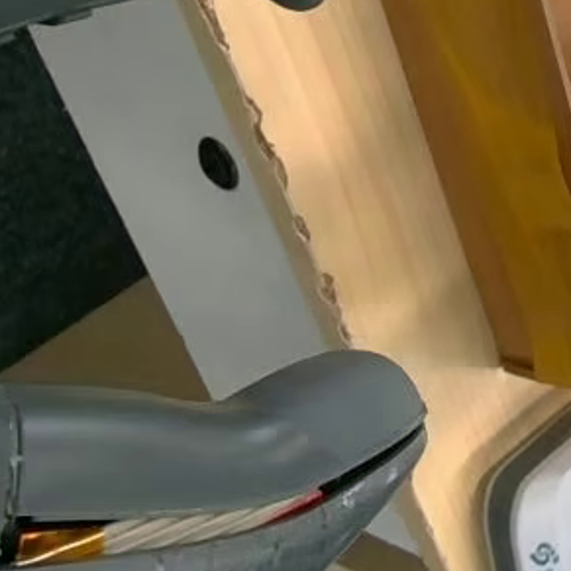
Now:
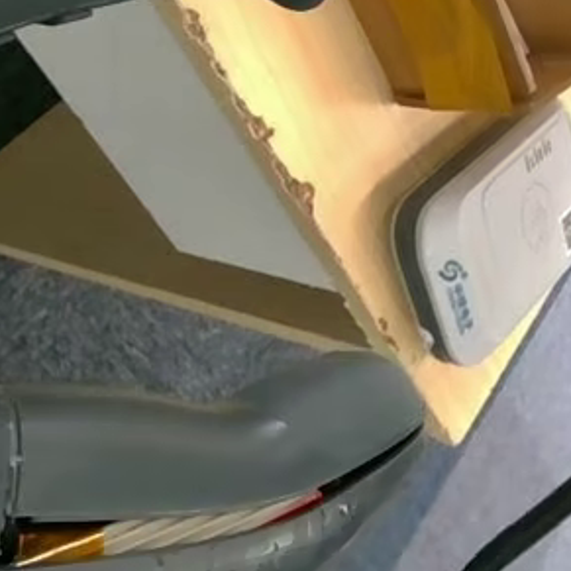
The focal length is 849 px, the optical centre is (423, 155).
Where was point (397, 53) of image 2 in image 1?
[509, 319]
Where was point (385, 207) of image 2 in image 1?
[480, 476]
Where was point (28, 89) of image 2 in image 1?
[115, 262]
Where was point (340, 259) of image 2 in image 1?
[429, 527]
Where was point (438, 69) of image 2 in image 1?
[551, 342]
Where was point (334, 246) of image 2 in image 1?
[425, 511]
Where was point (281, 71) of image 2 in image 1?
[400, 333]
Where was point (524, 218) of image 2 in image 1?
out of view
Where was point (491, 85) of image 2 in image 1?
out of view
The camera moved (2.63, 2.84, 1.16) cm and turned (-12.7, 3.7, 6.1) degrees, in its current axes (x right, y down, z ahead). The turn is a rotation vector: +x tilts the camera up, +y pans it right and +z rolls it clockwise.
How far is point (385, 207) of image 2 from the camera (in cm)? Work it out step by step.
Same point in image 1: (480, 476)
Lens distortion: small
With the camera's turn undone = (480, 476) rotated by (12.7, -3.7, -6.1) degrees = (446, 270)
Parallax in y = 270 − 207 = 63 px
Pixels from centre = 270 − 155 = 115 px
Depth = (focal length × move down − pixels from centre × move ahead) / parallax = (849 × 2.84 − 115 × 1.16) / 63 = (2411.16 − 133.4) / 63 = 2277.76 / 63 = 36.2 cm
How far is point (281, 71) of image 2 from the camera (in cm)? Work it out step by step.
Same point in image 1: (400, 333)
Lens distortion: small
With the camera's turn undone = (400, 333) rotated by (12.7, -3.7, -6.1) degrees = (355, 147)
Parallax in y = 147 − 71 = 76 px
Pixels from centre = 147 − 155 = -8 px
Depth = (focal length × move down − pixels from centre × move ahead) / parallax = (849 × 2.84 − (-8) × 1.16) / 76 = (2411.16 − (-9.28)) / 76 = 2420.44 / 76 = 31.8 cm
